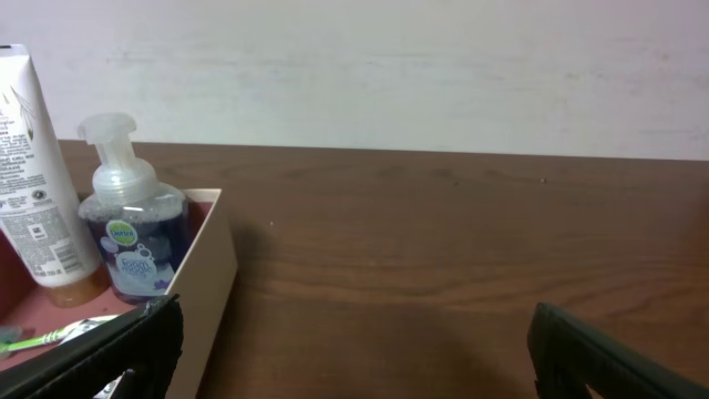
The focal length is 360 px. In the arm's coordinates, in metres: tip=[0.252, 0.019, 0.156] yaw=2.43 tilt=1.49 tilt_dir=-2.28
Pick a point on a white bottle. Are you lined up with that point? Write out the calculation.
White bottle: at (45, 231)
Going straight down, the gripper lands: below the picture
Error right in the picture ≈ -0.240 m
Error up in the picture ≈ 0.159 m
Picture right, in the arm's axes = (cos(yaw), sin(yaw)) = (cos(2.43), sin(2.43)) = (-0.757, 0.653)
Picture up, in the arm's axes = (-sin(yaw), cos(yaw)) = (-0.653, -0.757)
Move = error right × picture right + error up × picture up = -0.240 × (-0.757, 0.653) + 0.159 × (-0.653, -0.757) = (0.078, -0.277) m
Goal = tip + move = (0.252, 0.019) + (0.078, -0.277) = (0.330, -0.258) m
Distance to move = √(0.078² + (-0.277)²) = 0.288 m
Lined up (within 0.02 m)? 0.288 ≥ 0.02, so no
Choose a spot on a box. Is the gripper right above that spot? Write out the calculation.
Box: at (203, 280)
Going straight down, the gripper lands: below the picture
Error right in the picture ≈ -0.113 m
Error up in the picture ≈ 0.131 m
Picture right, in the arm's axes = (cos(yaw), sin(yaw)) = (cos(2.43), sin(2.43)) = (-0.757, 0.653)
Picture up, in the arm's axes = (-sin(yaw), cos(yaw)) = (-0.653, -0.757)
Move = error right × picture right + error up × picture up = -0.113 × (-0.757, 0.653) + 0.131 × (-0.653, -0.757) = (0.000, -0.173) m
Goal = tip + move = (0.252, 0.019) + (0.000, -0.173) = (0.252, -0.154) m
Distance to move = √(0.000² + (-0.173)²) = 0.173 m
Lined up (within 0.02 m)? 0.173 ≥ 0.02, so no
